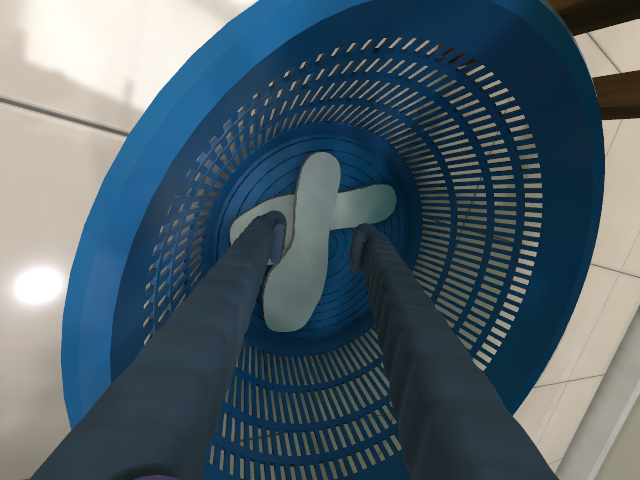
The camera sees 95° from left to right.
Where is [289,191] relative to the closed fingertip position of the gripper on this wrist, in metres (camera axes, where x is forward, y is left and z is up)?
(0.065, 0.037, 0.062)

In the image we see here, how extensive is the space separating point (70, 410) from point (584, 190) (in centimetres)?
44.1

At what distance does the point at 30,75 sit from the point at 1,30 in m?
0.032

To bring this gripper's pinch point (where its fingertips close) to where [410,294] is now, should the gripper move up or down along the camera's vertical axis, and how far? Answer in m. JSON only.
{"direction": "down", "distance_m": 0.026}

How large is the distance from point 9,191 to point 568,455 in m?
1.867

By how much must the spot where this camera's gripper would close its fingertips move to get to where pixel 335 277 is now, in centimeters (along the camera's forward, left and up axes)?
(13.4, -2.5, -5.5)

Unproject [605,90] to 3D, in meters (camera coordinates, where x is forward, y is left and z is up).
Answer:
(0.431, -0.420, 0.220)

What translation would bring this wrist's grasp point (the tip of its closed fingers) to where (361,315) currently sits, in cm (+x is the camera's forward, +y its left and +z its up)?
(17.9, -7.0, -12.3)

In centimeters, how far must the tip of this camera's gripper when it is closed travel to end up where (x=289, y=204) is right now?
8.4

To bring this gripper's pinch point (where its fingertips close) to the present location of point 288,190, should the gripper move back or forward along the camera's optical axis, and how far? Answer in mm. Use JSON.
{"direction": "forward", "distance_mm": 64}

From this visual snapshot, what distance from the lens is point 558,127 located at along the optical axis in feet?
0.898

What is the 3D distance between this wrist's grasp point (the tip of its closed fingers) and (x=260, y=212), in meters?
0.091

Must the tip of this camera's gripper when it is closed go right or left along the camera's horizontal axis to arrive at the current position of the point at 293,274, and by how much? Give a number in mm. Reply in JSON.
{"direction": "left", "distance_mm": 33}

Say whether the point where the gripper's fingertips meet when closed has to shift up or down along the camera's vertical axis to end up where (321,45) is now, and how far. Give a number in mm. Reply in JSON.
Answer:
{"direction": "up", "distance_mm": 113}

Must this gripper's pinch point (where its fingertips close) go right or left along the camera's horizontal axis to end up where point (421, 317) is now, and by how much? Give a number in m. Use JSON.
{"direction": "right", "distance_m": 0.044}

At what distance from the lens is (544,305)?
1.182ft

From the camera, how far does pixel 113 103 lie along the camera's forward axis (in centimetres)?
27.3

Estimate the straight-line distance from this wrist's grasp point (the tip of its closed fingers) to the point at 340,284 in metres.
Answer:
0.161

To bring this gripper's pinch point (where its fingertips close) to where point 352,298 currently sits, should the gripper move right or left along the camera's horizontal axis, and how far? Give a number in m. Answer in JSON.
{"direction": "right", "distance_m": 0.053}

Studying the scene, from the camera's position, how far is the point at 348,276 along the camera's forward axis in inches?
17.63
